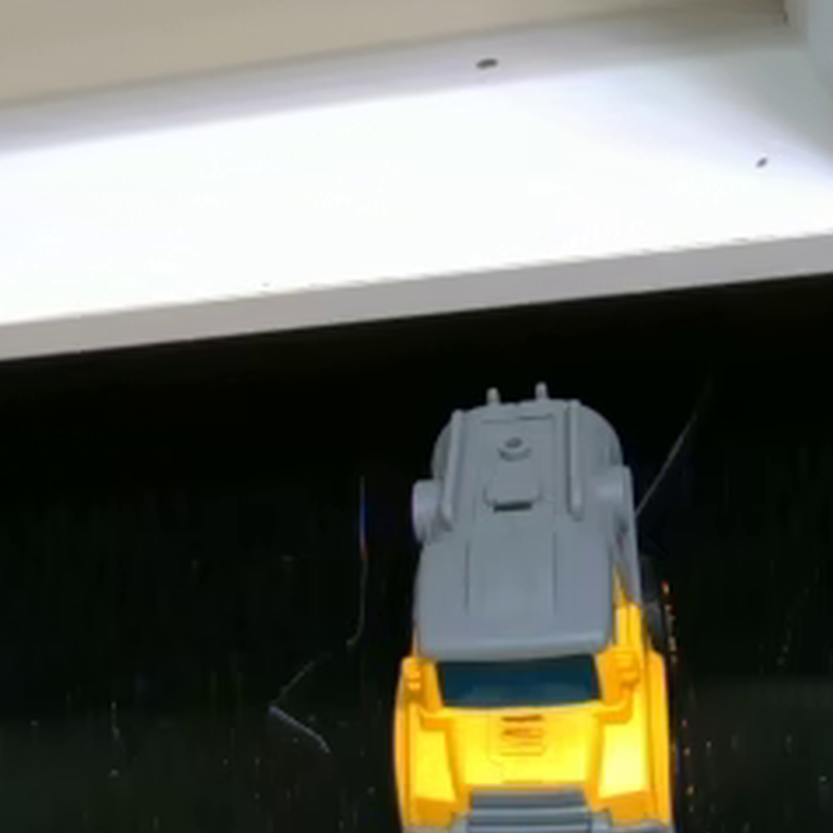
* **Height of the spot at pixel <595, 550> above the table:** 6.5cm
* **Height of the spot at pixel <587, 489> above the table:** 6.5cm
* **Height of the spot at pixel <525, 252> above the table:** 9.0cm
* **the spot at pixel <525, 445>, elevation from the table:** 6.6cm
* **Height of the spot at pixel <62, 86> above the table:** 9.3cm
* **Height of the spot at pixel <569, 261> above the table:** 8.9cm
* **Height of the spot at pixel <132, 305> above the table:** 8.9cm
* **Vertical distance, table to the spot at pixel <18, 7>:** 12.7cm
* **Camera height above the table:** 23.3cm
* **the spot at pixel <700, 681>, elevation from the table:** 0.0cm
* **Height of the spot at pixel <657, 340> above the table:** 0.0cm
